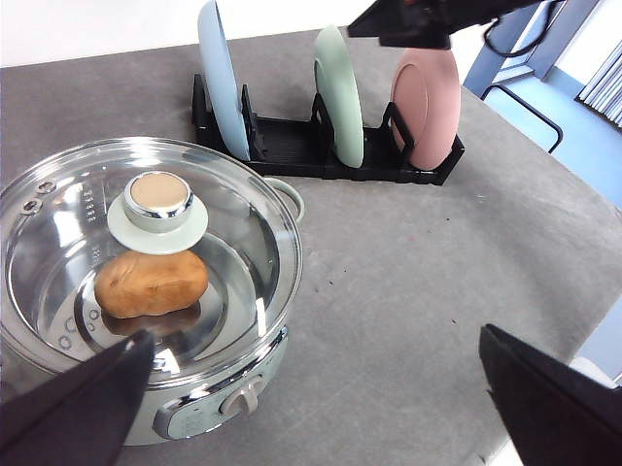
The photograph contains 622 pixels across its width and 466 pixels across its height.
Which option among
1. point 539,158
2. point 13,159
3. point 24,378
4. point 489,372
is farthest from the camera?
point 539,158

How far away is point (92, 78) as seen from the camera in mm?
687

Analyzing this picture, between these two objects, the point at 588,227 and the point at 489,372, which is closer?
the point at 489,372

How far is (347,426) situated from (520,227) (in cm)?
47.3

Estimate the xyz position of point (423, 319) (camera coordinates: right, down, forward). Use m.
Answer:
(0.126, 0.111, 0.560)

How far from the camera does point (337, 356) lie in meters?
0.494

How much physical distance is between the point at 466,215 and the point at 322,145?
0.865 ft

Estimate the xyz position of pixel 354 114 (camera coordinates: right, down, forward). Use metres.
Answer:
(0.040, -0.156, 0.582)

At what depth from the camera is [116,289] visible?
37.5 centimetres

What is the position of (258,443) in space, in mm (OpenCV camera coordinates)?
(-61, 197, 415)

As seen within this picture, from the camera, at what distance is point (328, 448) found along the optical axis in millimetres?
430

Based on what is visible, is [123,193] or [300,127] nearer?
[123,193]

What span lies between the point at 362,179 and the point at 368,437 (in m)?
0.393

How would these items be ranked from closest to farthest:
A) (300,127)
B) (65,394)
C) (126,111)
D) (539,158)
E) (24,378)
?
(65,394) → (24,378) → (126,111) → (300,127) → (539,158)

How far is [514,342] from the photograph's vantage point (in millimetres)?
103

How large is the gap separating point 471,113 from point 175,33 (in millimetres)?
618

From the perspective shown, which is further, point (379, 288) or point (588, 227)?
point (588, 227)

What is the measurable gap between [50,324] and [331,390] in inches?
10.76

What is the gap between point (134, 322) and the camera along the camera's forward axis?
1.353 feet

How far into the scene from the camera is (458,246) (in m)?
0.671

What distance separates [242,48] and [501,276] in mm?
642

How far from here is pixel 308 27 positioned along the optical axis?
1010 mm

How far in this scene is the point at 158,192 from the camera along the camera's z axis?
319 mm
